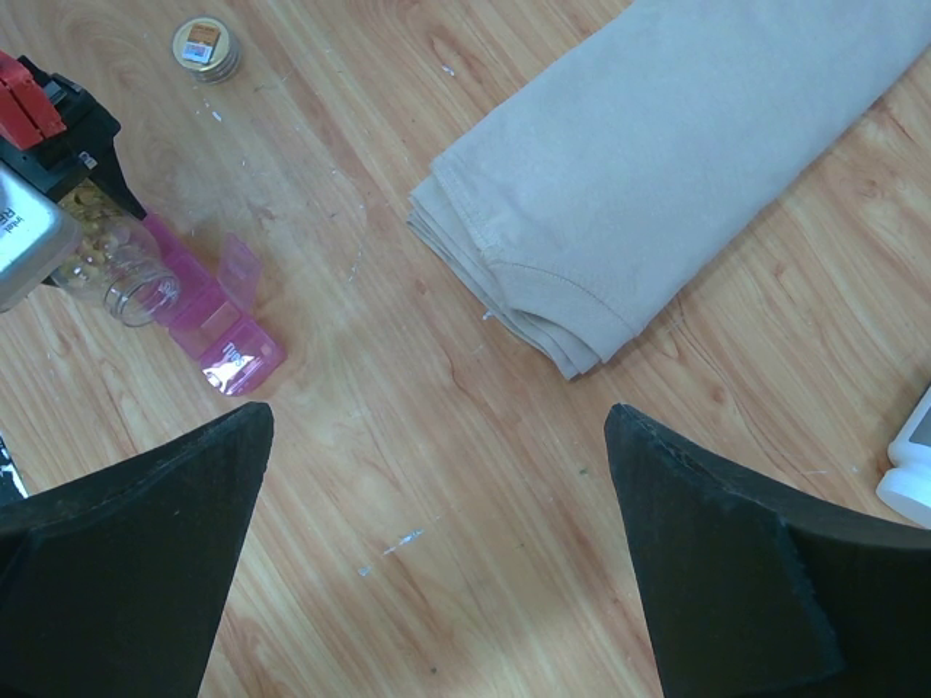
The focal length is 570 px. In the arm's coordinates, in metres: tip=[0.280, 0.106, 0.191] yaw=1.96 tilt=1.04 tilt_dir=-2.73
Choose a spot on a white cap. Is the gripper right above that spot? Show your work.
White cap: at (904, 487)
Where the gripper would land: (457, 433)
Gap right in the image ≈ 0.228 m
Gap up in the image ≈ -0.027 m
Image right, in the arm's axes = (cos(yaw), sin(yaw)) = (cos(1.96), sin(1.96)) = (-0.379, 0.925)
Image up, in the arm's axes = (-sin(yaw), cos(yaw)) = (-0.925, -0.379)
Move = gap right × image right + gap up × image up = 0.228 × (-0.379, 0.925) + (-0.027) × (-0.925, -0.379) = (-0.061, 0.221) m
Target = tip + move = (0.280, 0.106) + (-0.061, 0.221) = (0.219, 0.327) m
Length of the move = √((-0.061)² + 0.221²) = 0.229 m
Lined up (within 0.02 m)? 0.229 ≥ 0.02, so no
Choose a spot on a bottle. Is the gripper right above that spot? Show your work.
Bottle: at (114, 269)
Where the gripper would land: (457, 433)
Gap right in the image ≈ -0.173 m
Gap up in the image ≈ 0.079 m
Image right, in the arm's axes = (cos(yaw), sin(yaw)) = (cos(1.96), sin(1.96)) = (-0.379, 0.925)
Image up, in the arm's axes = (-sin(yaw), cos(yaw)) = (-0.925, -0.379)
Move = gap right × image right + gap up × image up = -0.173 × (-0.379, 0.925) + 0.079 × (-0.925, -0.379) = (-0.008, -0.190) m
Target = tip + move = (0.280, 0.106) + (-0.008, -0.190) = (0.272, -0.084) m
Length of the move = √((-0.008)² + (-0.190)²) = 0.190 m
Lined up (within 0.02 m)? 0.190 ≥ 0.02, so no
